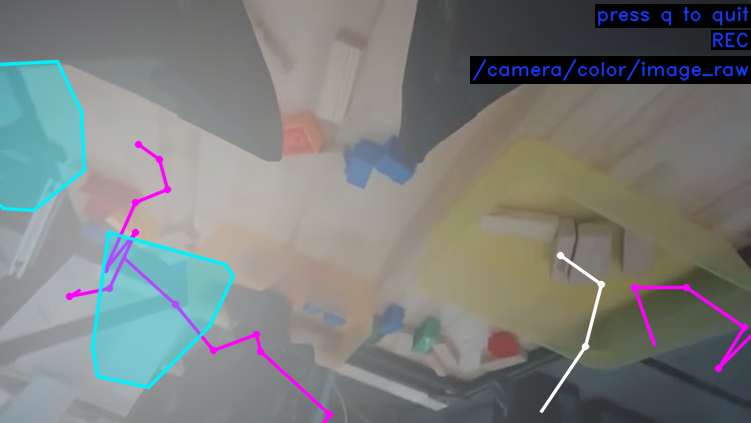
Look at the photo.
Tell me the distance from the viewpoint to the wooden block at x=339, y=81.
0.310 m
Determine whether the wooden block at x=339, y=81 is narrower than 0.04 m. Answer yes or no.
yes
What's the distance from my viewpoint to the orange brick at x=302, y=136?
0.352 m
